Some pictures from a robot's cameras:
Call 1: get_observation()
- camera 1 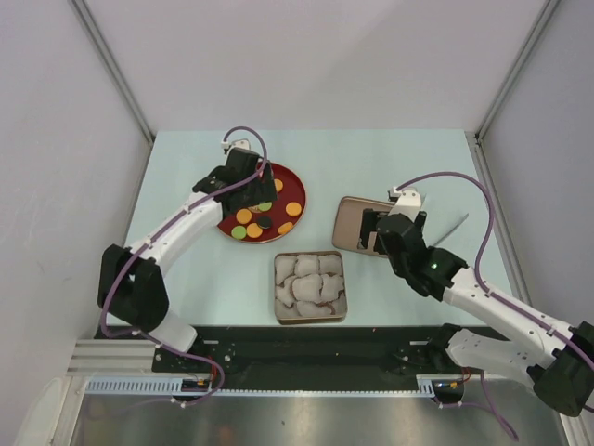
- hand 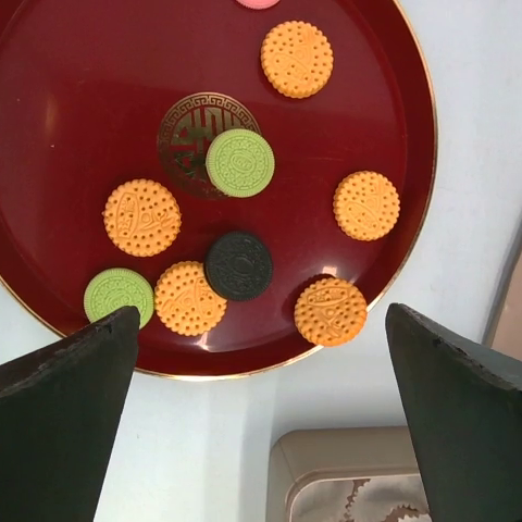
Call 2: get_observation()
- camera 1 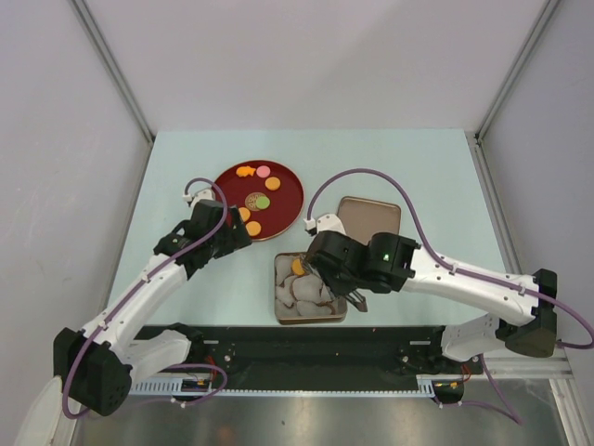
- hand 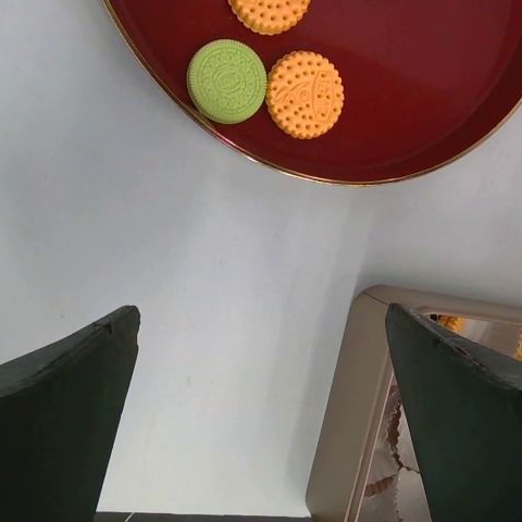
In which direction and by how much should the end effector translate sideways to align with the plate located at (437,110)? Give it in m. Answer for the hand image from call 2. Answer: 0.115 to the right
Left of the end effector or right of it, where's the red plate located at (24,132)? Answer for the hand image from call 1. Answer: left
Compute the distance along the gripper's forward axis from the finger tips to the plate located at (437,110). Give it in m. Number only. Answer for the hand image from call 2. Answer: 0.174
